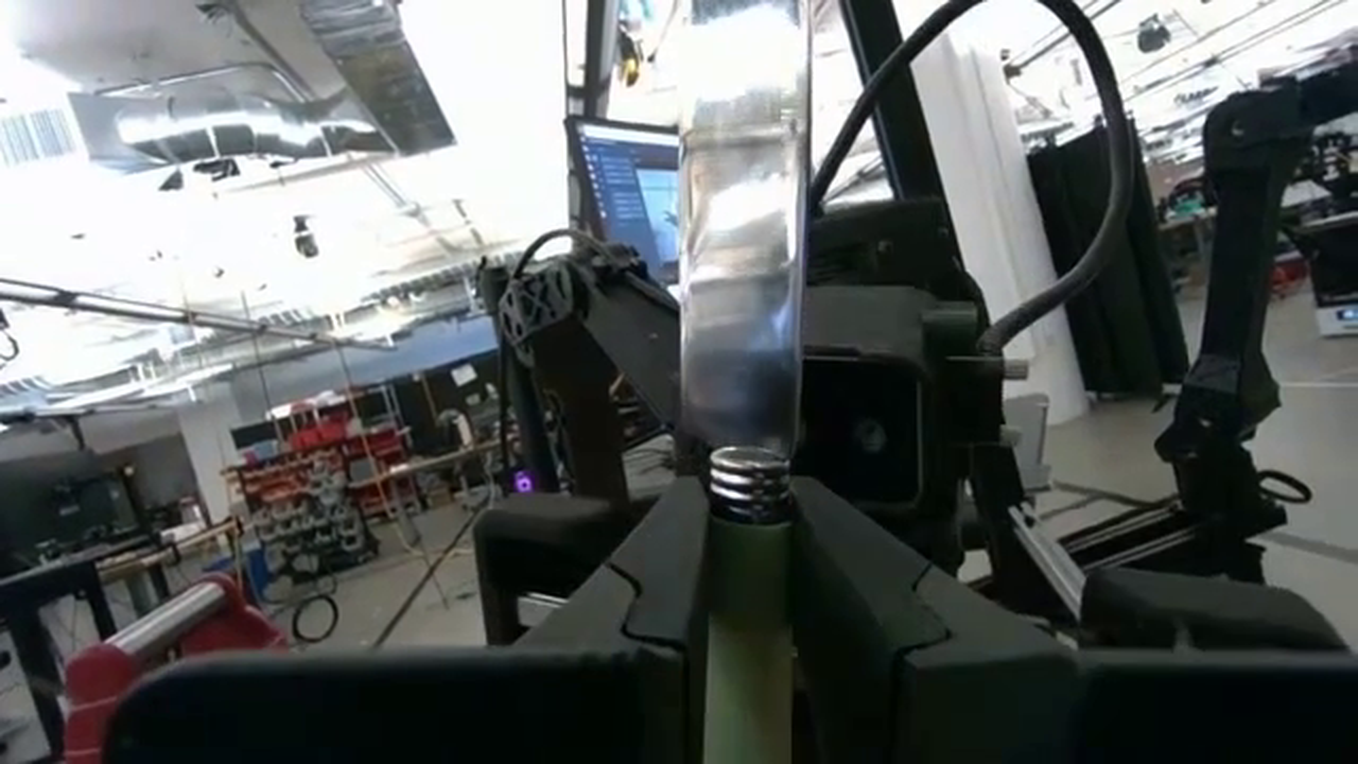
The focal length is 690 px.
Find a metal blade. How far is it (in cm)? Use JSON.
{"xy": [743, 255], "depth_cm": 9.6}
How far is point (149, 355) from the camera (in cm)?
458.9
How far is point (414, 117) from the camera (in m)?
3.864
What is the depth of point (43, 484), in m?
3.273
